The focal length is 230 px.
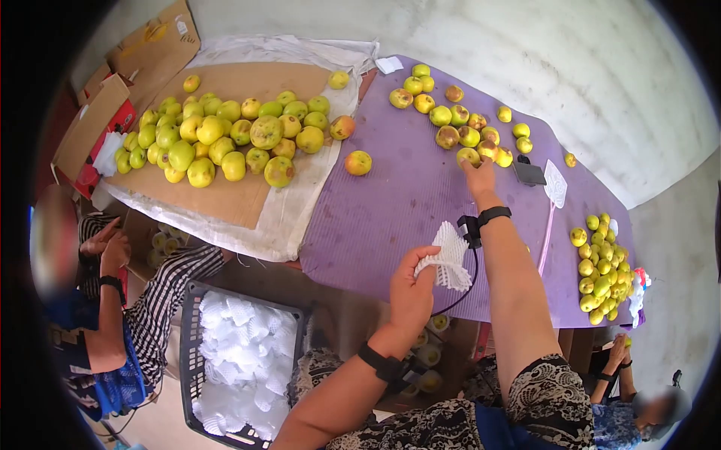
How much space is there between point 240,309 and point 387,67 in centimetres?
87.6

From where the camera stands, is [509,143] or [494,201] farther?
[509,143]

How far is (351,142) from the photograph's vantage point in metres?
0.520

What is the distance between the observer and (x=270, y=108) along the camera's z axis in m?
0.448

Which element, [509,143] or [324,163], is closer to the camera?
[324,163]

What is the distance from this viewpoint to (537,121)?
2.484ft

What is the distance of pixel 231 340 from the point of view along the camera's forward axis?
1.680 ft

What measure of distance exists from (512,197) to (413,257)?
44.4 cm

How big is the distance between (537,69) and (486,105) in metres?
0.274

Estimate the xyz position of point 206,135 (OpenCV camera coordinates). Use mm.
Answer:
(-371, -204, 347)

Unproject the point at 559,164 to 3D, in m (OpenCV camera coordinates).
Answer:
(0.742, -0.285, 0.723)

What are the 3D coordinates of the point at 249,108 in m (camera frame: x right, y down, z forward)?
(-0.335, -0.313, 0.445)

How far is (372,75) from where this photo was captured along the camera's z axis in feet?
2.085

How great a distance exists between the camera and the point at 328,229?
43.8 centimetres

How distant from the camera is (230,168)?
390 millimetres

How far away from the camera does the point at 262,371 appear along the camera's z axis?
52.3 cm

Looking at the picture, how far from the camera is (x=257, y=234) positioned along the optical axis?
409 millimetres

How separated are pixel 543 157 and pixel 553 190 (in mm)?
130

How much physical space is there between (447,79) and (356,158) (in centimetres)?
58.3

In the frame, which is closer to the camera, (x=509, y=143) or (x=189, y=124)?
(x=189, y=124)

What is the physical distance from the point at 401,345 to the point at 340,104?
1.945 feet
